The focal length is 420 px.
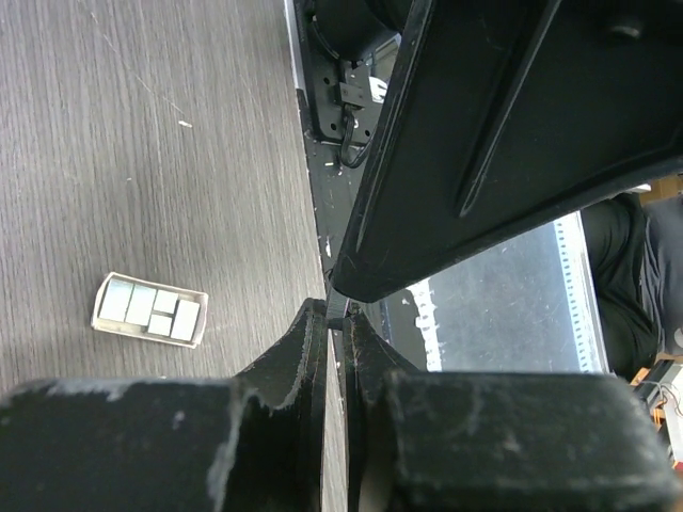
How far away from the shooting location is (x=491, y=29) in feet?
0.280

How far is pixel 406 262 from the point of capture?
0.337 ft

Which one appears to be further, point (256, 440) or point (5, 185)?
point (5, 185)

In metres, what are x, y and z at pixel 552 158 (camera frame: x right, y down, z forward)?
(0.046, -0.022, 0.091)

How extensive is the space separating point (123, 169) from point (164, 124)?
0.041 metres

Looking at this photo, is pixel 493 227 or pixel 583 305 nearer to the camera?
pixel 493 227

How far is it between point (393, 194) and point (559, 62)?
0.143 feet

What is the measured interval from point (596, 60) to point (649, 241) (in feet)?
3.511

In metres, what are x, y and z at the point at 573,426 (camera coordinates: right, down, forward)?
(0.018, 0.013, 0.032)

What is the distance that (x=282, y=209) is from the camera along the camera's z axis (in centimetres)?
31.1

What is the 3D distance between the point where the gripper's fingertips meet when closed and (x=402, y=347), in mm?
238

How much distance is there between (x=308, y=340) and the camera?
10.2cm

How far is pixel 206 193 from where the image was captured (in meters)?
0.272

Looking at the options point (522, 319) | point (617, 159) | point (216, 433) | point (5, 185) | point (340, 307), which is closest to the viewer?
point (216, 433)

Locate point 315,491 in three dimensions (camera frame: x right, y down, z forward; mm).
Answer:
(-5, 43, 76)

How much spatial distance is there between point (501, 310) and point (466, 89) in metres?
0.446

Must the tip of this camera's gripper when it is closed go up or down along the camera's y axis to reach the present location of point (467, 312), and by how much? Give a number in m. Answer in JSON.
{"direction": "down", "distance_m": 0.039}

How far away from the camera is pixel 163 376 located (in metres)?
0.238

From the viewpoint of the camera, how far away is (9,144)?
0.677 ft

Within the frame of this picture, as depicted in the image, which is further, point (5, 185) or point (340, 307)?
point (5, 185)

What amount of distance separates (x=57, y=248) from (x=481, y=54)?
219 millimetres

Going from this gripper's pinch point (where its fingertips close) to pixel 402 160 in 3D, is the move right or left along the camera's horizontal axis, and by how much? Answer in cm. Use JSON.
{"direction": "right", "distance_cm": 1.7}

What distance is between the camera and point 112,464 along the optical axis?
1.18 inches

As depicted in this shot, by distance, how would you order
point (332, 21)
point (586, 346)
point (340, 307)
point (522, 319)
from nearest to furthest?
point (340, 307), point (332, 21), point (522, 319), point (586, 346)

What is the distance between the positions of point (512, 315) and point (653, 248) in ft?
2.136

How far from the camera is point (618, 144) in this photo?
0.088m

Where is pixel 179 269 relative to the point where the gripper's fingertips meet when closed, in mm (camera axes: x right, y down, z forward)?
(-95, -11, 104)
